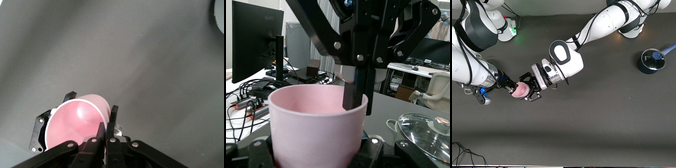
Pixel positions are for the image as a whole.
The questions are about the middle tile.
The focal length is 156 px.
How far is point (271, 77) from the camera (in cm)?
111.9
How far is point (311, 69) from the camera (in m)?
1.10
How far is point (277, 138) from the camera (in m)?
0.09
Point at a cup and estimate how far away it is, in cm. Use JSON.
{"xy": [318, 135], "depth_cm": 8.0}
